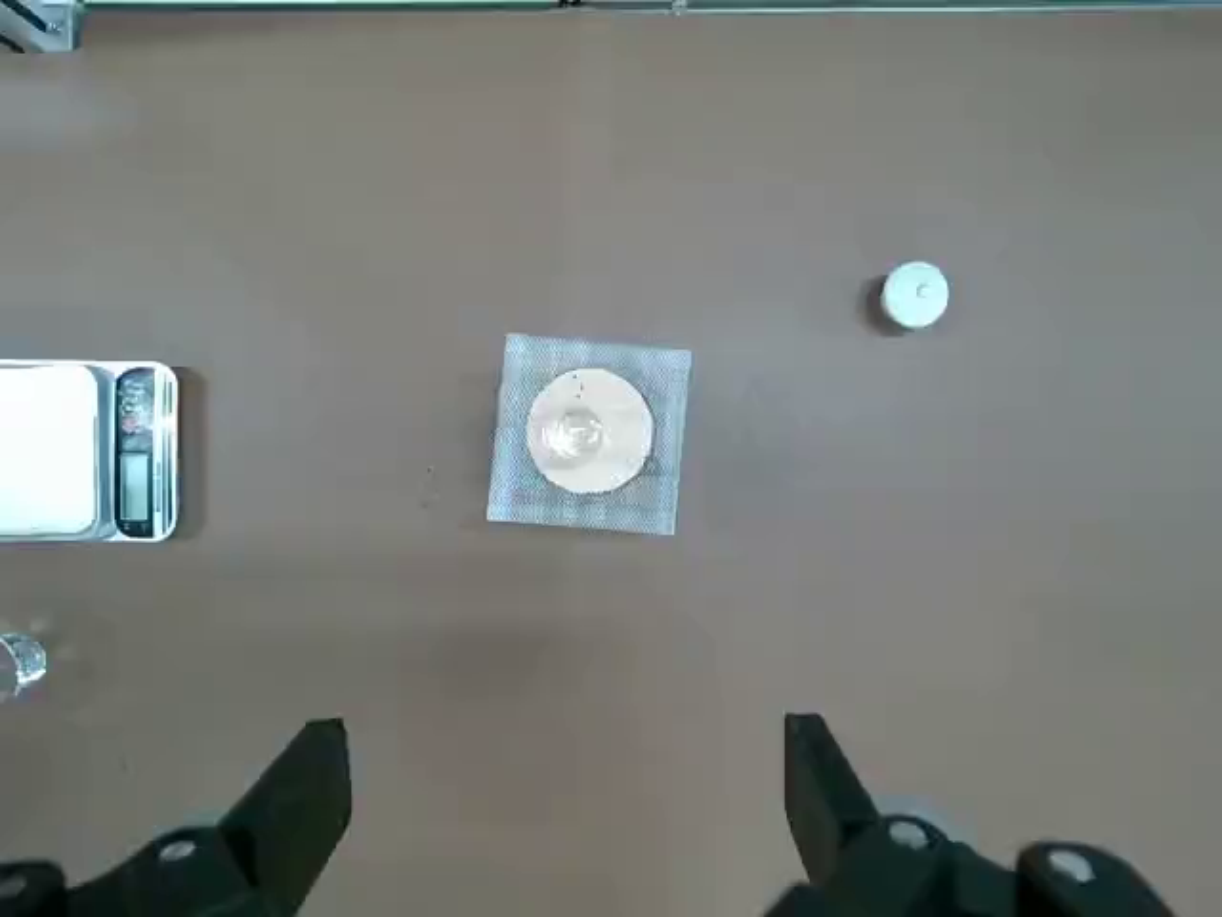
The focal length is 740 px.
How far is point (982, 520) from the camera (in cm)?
62.0
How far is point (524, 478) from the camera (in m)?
0.494
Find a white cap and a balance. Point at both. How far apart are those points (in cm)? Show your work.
White cap: pixel (913, 291), depth ≈ 58.1 cm
Balance: pixel (90, 428), depth ≈ 59.1 cm
Offset across the image ≈ 66.7 cm
Depth offset = 59.1 - 58.1 = 1.0 cm
Distance = √(offset across the image² + depth offset²) = √(66.7² + 1.0²) = 66.7 cm
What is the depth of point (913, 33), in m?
0.617
